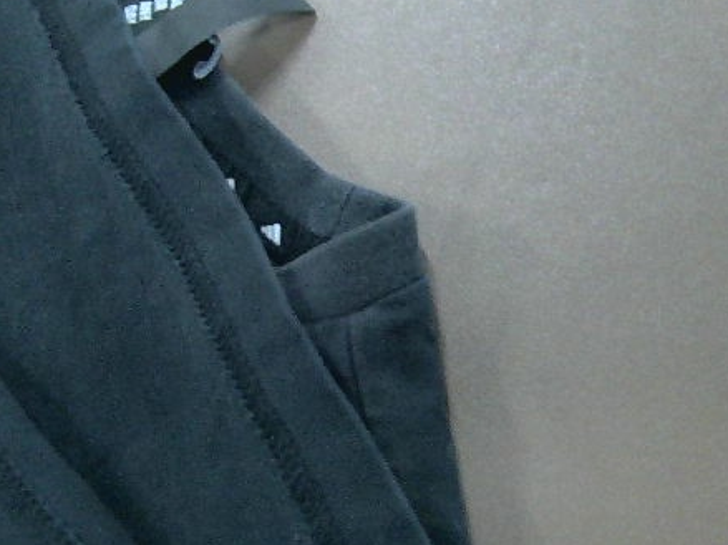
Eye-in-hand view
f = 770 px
Which one is more in the foreground, the surface at (x=538, y=274) or the surface at (x=93, y=20)?
Answer: the surface at (x=538, y=274)
So how far away from us is the surface at (x=630, y=361) in this picture, in centimetres?
Answer: 15.7 cm
Camera distance of the surface at (x=191, y=542), in centimetres?
Answer: 15.9 cm
What's the distance to the surface at (x=614, y=234) from the camera position, in centimetres?
Answer: 16.4 cm
